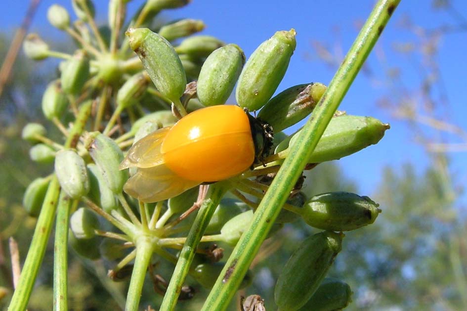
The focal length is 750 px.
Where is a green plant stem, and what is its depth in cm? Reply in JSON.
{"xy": [45, 223], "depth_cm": 5.5}
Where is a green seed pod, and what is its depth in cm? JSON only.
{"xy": [344, 137], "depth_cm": 4.4}
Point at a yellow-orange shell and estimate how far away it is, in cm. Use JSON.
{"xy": [210, 144], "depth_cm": 4.2}
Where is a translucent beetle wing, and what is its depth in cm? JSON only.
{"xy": [157, 184], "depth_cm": 4.6}
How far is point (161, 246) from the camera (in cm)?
5.3
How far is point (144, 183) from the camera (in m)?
0.046
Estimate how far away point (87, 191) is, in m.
0.055
